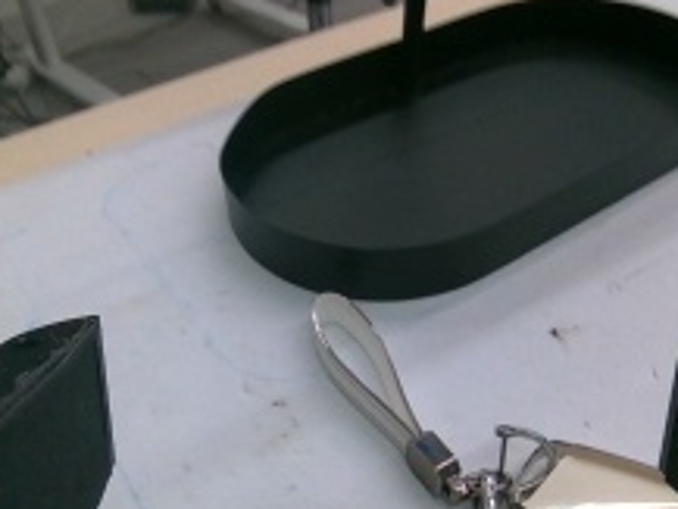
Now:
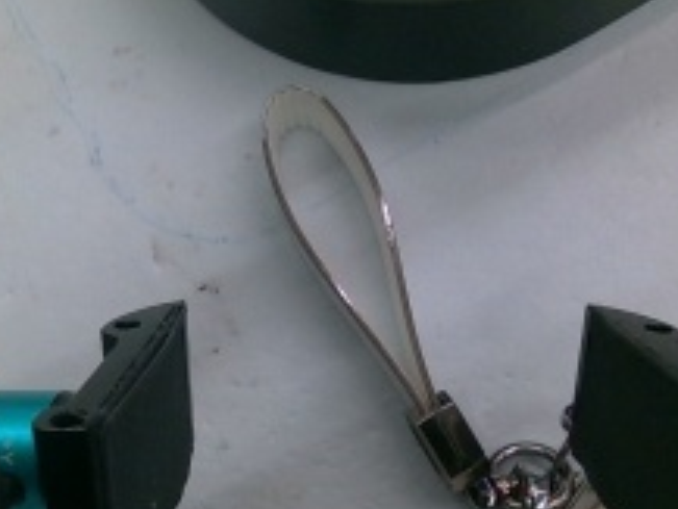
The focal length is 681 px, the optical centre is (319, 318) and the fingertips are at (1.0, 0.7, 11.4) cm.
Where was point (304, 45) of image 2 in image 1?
[332, 279]
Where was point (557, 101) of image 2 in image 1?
[473, 307]
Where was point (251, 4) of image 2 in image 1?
[300, 261]
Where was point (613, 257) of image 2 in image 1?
[517, 376]
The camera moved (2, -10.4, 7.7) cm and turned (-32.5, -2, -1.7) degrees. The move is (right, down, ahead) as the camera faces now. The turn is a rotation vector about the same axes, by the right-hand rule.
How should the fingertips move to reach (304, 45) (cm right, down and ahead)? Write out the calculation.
Match in image 1: (332, 279)
Lens distortion: small
Without the rotation = (332, 279) rotated by (32.5, 2, 1.7) degrees = (370, -172)
Disparity in y = -172 - 45 = -217 px
Pixels from centre = -172 - 318 = -490 px
Depth = (focal length * move down - pixels from centre * move ahead) / disparity = (681 * (-10.4) - (-490) * 7.7) / (-217) = (-7082.4 - (-3773)) / (-217) = -3309.4 / (-217) = 15.3 cm
Right of the camera = (x - centre x) * depth / focal length = (304 - 319) * 15.3 / 681 = -0.3 cm
Down from the camera = (y - centre y) * depth / focal length = (45 - 318) * 15.3 / 681 = -6.1 cm
Offset = (right, down, depth) - fingertips = (-0.3, -6.1, 15.3) - (1.0, 0.7, 11.4) = (-1.3, -6.8, 3.9) cm
Is that point where the fingertips would close? no
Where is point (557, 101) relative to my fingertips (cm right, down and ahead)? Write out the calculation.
Match in image 1: (473, 307)
Lens distortion: small
Without the rotation = (473, 307) rotated by (32.5, 2, 1.7) degrees = (539, -127)
Disparity in y = -127 - 101 = -228 px
Pixels from centre = -127 - 318 = -445 px
Depth = (focal length * move down - pixels from centre * move ahead) / disparity = (681 * (-10.4) - (-445) * 7.7) / (-228) = (-7082.4 - (-3426.5)) / (-228) = -3655.9 / (-228) = 16.0 cm
Right of the camera = (x - centre x) * depth / focal length = (557 - 319) * 16.0 / 681 = 5.6 cm
Down from the camera = (y - centre y) * depth / focal length = (101 - 318) * 16.0 / 681 = -5.1 cm
Offset = (right, down, depth) - fingertips = (5.6, -5.1, 16.0) - (1.0, 0.7, 11.4) = (4.6, -5.8, 4.6) cm
Is that point where the fingertips would close? no
